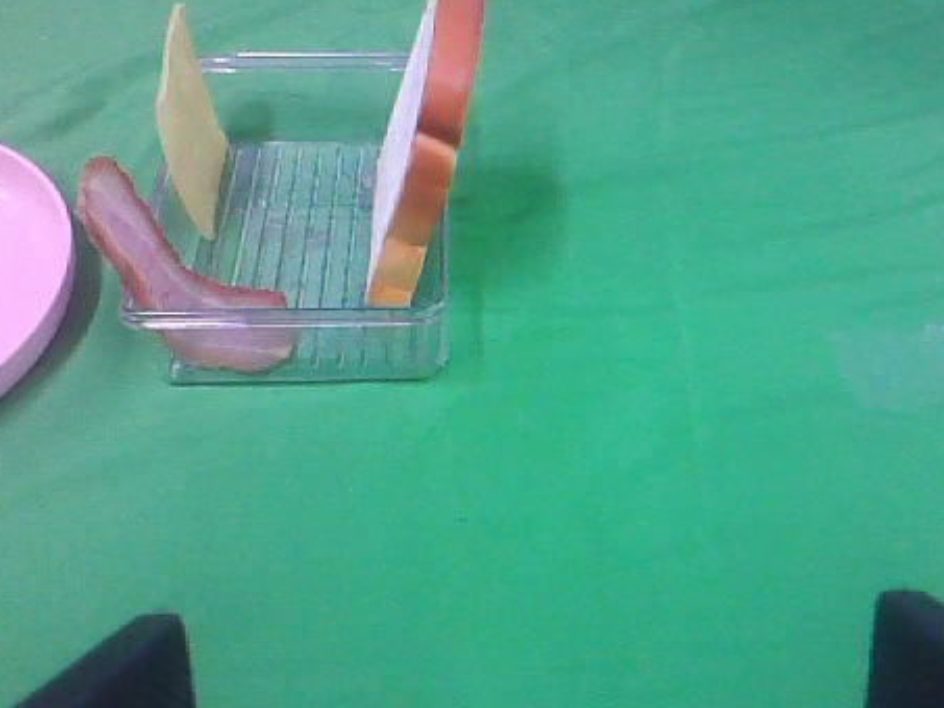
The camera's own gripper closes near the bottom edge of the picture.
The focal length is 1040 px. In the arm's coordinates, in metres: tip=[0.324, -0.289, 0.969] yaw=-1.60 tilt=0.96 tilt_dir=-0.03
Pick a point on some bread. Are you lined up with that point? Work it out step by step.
Bread: at (426, 130)
Where the gripper would land if lowered vertically: below the picture
Gap right in the picture ≈ -0.030 m
Gap up in the picture ≈ 0.282 m
Picture right, in the arm's axes = (cos(yaw), sin(yaw)) = (cos(-1.60), sin(-1.60)) = (-0.029, -1.000)
Picture up, in the arm's axes = (-sin(yaw), cos(yaw)) = (1.000, -0.029)
Move = gap right × picture right + gap up × picture up = -0.030 × (-0.029, -1.000) + 0.282 × (1.000, -0.029) = (0.283, 0.022) m
Target = tip + move = (0.324, -0.289) + (0.283, 0.022) = (0.607, -0.267) m
Distance to move = √(0.283² + 0.022²) = 0.284 m
Lined up (within 0.02 m)? 0.284 ≥ 0.02, so no
